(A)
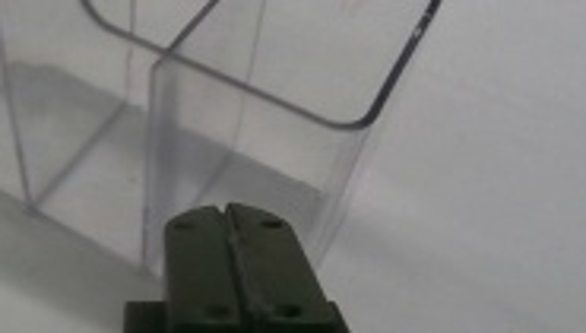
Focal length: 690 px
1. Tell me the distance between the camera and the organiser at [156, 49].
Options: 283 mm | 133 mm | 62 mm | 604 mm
133 mm
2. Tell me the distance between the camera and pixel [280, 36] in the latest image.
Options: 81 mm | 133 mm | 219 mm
219 mm
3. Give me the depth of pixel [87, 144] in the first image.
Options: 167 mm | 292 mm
167 mm
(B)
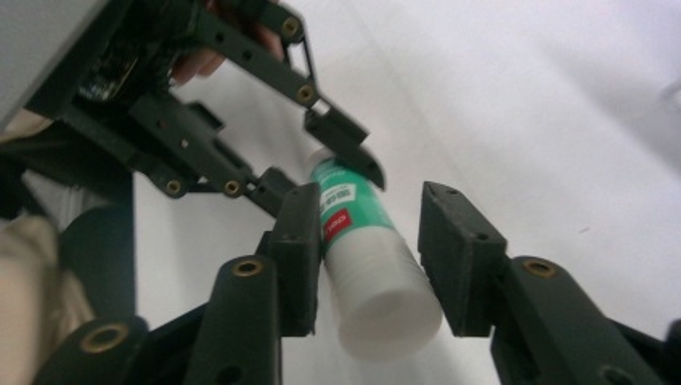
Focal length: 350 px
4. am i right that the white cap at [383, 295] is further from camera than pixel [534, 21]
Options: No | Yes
No
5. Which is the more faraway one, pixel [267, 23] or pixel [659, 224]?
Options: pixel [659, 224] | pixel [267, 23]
pixel [659, 224]
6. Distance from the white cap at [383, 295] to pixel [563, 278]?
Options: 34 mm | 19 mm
34 mm
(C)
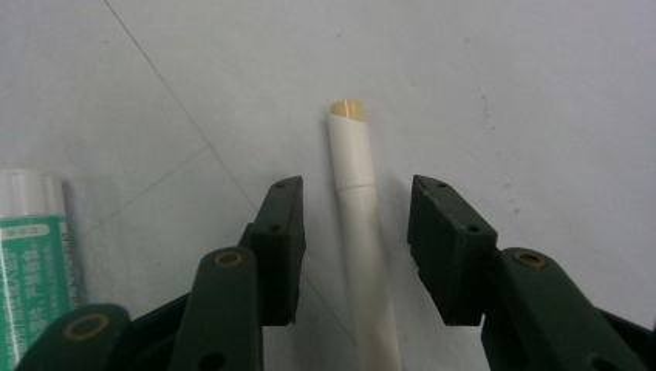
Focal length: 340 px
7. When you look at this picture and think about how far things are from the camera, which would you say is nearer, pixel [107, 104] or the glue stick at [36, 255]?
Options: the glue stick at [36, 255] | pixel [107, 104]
the glue stick at [36, 255]
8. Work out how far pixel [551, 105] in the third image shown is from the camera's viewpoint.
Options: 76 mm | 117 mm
117 mm
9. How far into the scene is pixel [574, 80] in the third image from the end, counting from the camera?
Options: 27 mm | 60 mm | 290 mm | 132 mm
290 mm
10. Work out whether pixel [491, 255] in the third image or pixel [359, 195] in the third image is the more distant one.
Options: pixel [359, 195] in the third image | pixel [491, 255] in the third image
pixel [359, 195] in the third image
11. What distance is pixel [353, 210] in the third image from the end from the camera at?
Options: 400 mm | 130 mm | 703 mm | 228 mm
228 mm
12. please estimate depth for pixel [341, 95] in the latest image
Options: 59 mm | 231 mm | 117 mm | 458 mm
117 mm
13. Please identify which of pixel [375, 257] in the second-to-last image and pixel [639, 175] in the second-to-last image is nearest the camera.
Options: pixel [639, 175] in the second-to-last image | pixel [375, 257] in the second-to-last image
pixel [375, 257] in the second-to-last image
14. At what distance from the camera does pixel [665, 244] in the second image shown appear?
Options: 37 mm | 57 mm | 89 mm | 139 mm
139 mm
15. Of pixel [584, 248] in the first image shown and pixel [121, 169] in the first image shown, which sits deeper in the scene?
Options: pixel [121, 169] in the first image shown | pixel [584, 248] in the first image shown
pixel [584, 248] in the first image shown
